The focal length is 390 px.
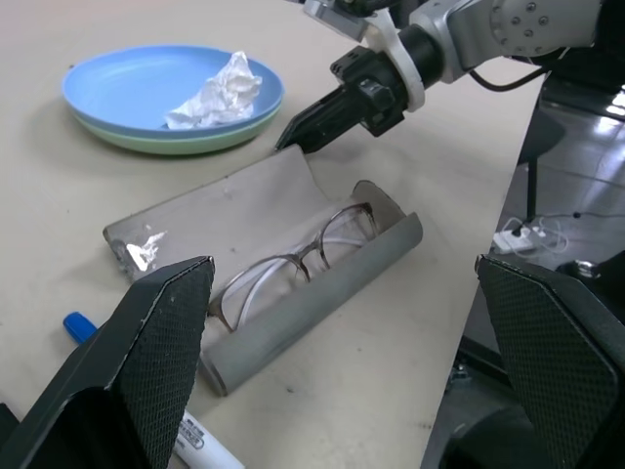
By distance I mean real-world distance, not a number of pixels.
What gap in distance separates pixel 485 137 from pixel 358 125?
13.7 centimetres

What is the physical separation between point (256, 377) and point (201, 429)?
0.036 metres

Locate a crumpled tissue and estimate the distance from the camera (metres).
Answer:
(218, 90), 0.314 metres

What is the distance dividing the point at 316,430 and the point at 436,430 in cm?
6.0

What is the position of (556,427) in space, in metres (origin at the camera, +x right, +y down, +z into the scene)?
(0.044, 0.035, 0.069)

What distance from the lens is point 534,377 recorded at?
2.97 inches

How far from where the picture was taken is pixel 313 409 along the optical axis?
0.608 ft

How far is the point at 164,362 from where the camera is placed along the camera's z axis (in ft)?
0.233

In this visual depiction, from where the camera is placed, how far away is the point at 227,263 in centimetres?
23.7

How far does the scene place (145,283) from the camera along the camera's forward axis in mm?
78

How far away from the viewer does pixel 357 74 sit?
0.269 metres

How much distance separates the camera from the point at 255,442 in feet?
0.563

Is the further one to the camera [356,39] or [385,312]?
[356,39]

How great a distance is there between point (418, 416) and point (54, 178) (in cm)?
28.7

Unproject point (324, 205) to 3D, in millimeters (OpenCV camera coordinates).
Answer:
(8, -21, 288)

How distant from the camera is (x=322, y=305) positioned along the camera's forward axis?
0.218 metres

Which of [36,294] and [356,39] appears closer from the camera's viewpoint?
[36,294]

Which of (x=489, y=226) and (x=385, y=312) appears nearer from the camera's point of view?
(x=385, y=312)
